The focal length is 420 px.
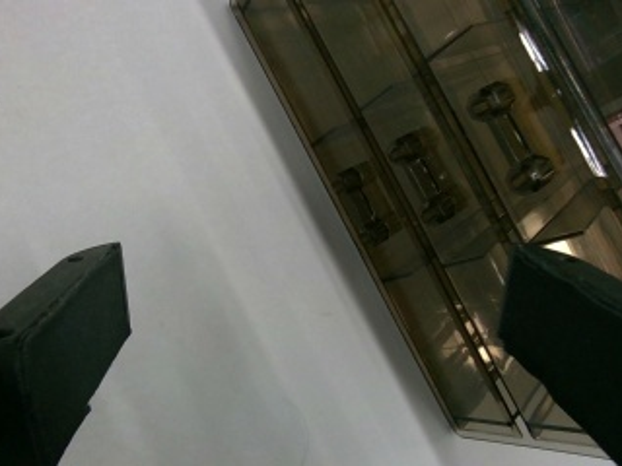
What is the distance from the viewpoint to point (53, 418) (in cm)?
5.9

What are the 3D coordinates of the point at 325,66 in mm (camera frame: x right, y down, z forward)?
(6, -69, 177)

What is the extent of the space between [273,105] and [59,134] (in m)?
0.094

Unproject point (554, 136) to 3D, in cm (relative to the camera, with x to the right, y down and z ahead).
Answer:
(7.0, -2.8, 12.9)

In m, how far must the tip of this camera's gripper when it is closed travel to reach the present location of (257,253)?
0.062

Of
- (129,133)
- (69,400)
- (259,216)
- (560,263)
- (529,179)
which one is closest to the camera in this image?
(69,400)

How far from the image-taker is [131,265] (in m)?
0.142

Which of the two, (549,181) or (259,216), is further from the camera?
(259,216)

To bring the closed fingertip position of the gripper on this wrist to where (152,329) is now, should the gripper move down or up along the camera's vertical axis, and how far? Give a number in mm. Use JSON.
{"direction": "down", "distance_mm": 27}

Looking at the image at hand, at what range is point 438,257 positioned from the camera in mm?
175

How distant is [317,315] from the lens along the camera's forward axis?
0.180 meters

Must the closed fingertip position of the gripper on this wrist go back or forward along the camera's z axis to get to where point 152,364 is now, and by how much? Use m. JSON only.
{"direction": "forward", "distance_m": 0.024}

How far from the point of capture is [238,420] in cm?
14.8

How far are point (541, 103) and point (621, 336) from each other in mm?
81

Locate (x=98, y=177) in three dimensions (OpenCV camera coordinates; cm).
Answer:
(-7.6, -2.0, 14.4)

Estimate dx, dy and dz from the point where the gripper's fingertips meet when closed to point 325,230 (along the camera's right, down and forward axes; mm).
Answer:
(8, -8, 82)

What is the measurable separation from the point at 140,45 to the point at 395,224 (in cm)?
12.9

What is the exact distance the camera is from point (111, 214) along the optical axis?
143 mm

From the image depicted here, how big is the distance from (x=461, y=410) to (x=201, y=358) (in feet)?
0.405

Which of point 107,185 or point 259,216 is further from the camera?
point 259,216

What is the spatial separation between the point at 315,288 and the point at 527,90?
0.105 meters

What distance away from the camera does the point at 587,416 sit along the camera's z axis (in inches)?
3.04

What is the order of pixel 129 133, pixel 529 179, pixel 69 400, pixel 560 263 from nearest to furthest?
pixel 69 400 < pixel 560 263 < pixel 529 179 < pixel 129 133

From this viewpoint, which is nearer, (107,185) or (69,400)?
(69,400)

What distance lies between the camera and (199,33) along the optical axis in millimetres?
185

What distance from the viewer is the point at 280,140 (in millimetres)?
195
